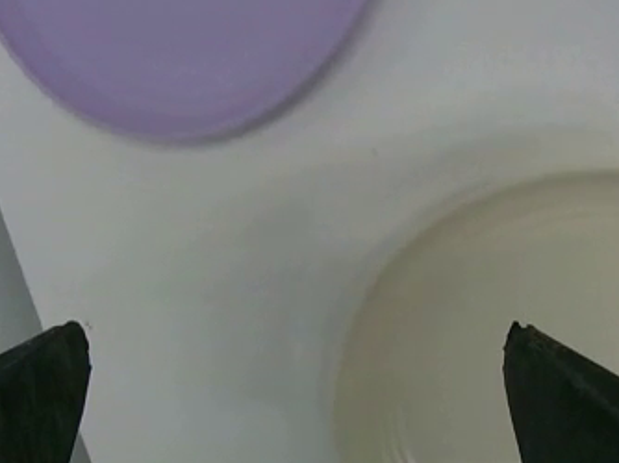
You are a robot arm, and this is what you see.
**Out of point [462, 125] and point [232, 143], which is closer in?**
point [462, 125]

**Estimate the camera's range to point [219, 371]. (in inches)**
roughly 13.2 inches

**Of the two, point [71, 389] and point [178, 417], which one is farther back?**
point [178, 417]

